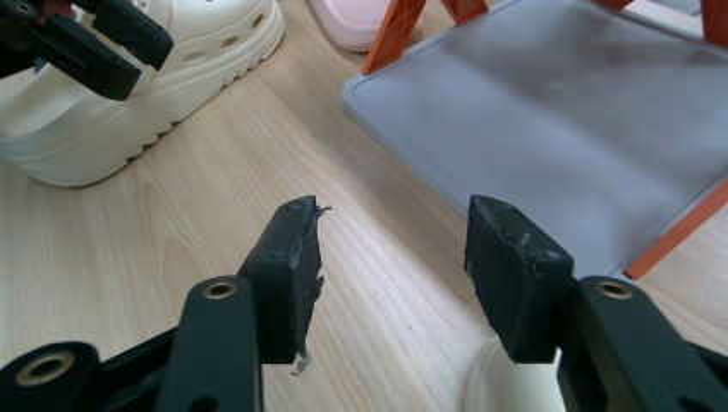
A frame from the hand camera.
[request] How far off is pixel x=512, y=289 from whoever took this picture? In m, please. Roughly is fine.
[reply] roughly 0.08 meters
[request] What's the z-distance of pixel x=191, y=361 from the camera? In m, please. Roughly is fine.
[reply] roughly 0.05 meters
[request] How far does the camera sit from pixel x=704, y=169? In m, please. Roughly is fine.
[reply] roughly 0.23 meters
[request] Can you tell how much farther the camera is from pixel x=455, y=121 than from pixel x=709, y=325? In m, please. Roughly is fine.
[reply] roughly 0.09 meters
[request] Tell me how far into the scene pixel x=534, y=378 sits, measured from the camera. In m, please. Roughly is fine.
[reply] roughly 0.17 meters
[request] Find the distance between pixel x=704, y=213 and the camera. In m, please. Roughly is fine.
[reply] roughly 0.17 meters
